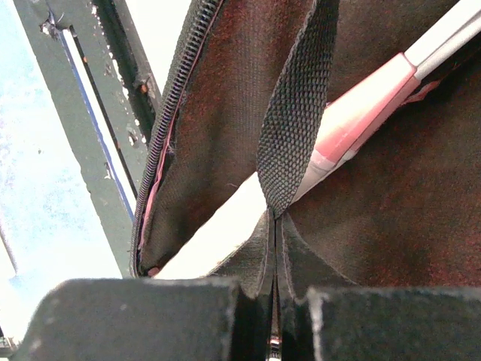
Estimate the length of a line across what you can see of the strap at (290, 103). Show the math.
Real span ≈ 2.0 cm
Endpoints: (271, 98), (322, 113)
Span in pixels = √((322 − 271)² + (113 − 98)²) = 53 px
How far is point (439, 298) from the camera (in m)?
0.033
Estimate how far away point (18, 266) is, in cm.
51.6
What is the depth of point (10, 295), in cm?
55.8
